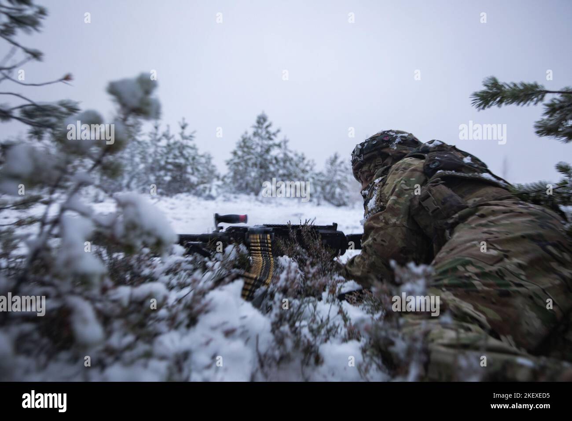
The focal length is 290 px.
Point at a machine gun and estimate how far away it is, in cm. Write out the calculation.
Location: (264, 245)
Opposite edges: (182, 245), (360, 243)
Apparent size = sqrt((360 - 182)^2 + (245 - 243)^2) = 178 px
True size: about 69.5 cm
Distance from the camera = focal length * true size / apparent size = 290 * 69.5 / 178 = 113.2 cm
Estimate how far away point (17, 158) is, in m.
0.47
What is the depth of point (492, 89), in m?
0.83
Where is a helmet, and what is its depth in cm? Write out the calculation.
Location: (384, 146)
Opposite edges: (352, 158), (415, 136)
Apparent size = sqrt((415 - 352)^2 + (158 - 136)^2) = 67 px
True size: about 31.1 cm
Distance from the camera = focal length * true size / apparent size = 290 * 31.1 / 67 = 134.6 cm
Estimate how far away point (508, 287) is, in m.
0.64
